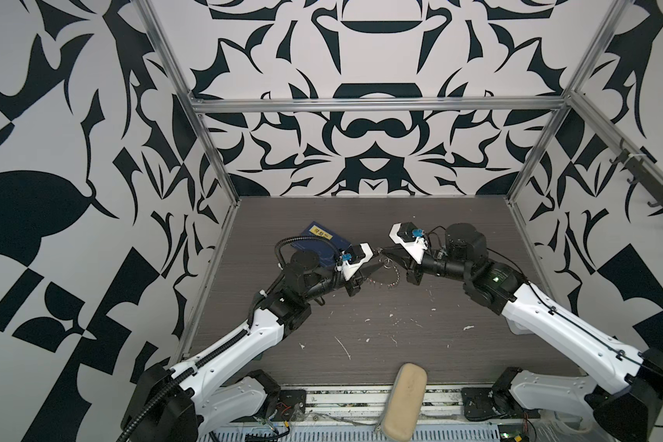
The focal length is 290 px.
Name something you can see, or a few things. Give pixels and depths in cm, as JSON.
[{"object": "beige oblong pouch", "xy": [410, 381], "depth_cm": 75.3}]
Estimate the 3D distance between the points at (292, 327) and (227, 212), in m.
0.845
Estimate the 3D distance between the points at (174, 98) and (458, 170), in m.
1.014
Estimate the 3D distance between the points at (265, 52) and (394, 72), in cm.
37.9
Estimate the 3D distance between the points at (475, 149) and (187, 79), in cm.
99.8
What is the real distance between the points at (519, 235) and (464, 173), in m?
0.324
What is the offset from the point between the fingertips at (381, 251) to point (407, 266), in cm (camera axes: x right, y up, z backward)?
5.4, -3.1, 4.1
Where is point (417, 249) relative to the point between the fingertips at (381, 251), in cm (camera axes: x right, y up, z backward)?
6.9, 0.9, 6.8
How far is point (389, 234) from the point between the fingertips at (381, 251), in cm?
10.6
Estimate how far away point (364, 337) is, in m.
0.866
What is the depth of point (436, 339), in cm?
86.5
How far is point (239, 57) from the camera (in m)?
0.845
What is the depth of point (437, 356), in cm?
84.1
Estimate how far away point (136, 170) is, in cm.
73.7
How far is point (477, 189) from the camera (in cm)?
125.0
